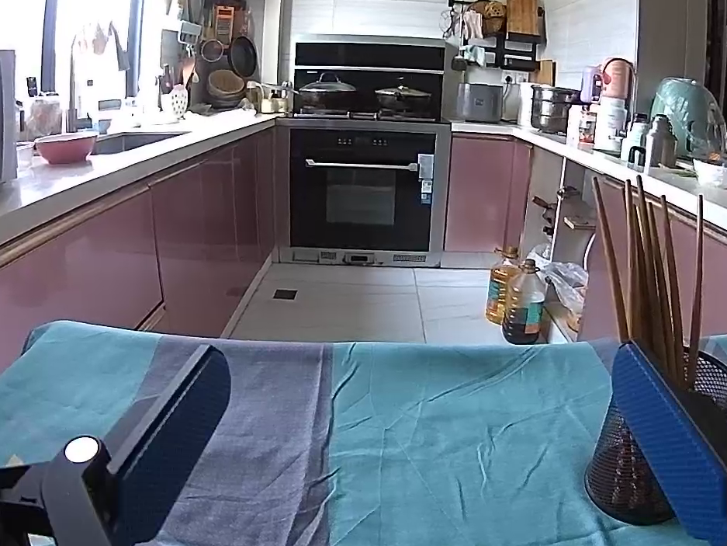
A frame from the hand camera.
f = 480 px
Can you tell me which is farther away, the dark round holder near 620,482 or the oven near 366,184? The farther one is the oven.
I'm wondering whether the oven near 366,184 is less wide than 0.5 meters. No.
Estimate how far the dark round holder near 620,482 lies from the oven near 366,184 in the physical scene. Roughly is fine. roughly 233 centimeters
